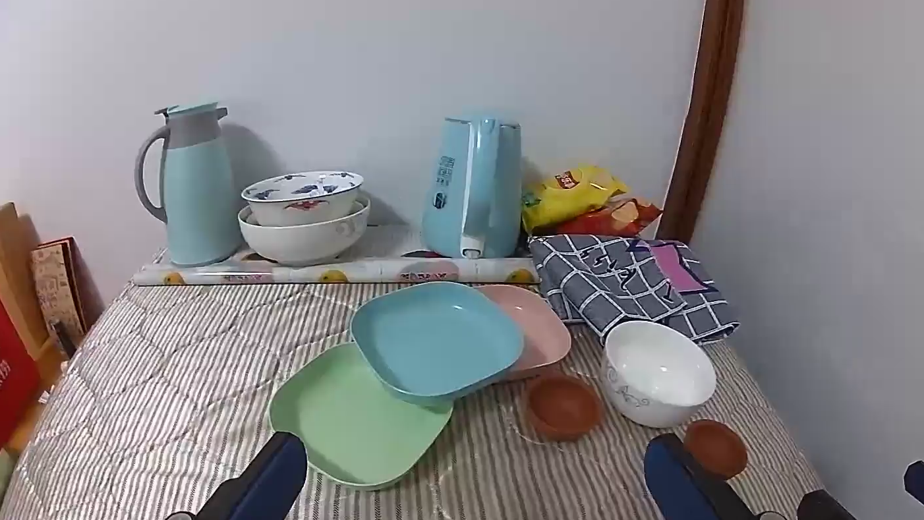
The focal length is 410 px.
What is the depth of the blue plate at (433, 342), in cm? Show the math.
Physical size ≈ 13.9 cm
Edges: (369, 364), (507, 315)
Apparent size = sqrt((507 - 369)^2 + (364 - 315)^2) = 146 px
Depth = focal length * physical size / apparent size = 410 * 13.9 / 146 = 39.0 cm
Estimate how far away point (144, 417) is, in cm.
29.6
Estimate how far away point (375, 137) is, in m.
0.591
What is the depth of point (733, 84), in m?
0.539
